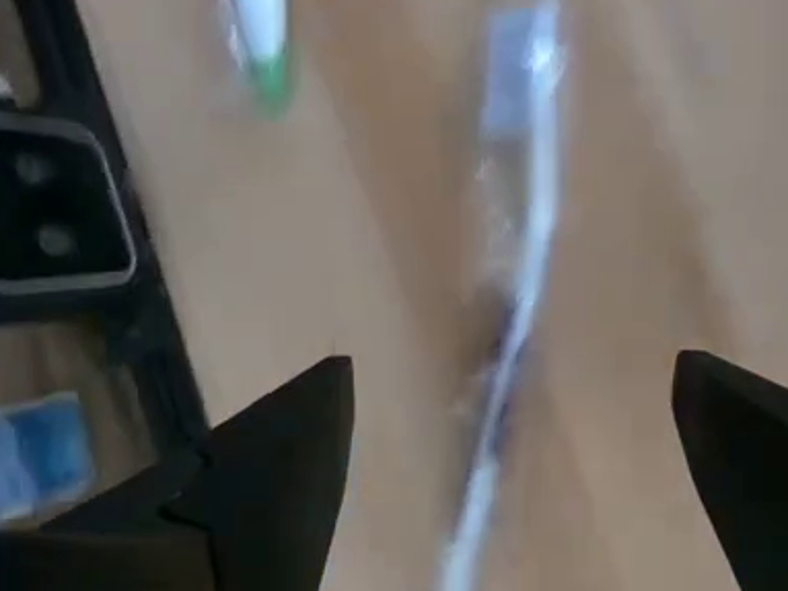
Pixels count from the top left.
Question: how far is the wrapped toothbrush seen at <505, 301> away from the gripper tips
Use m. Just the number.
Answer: 0.056

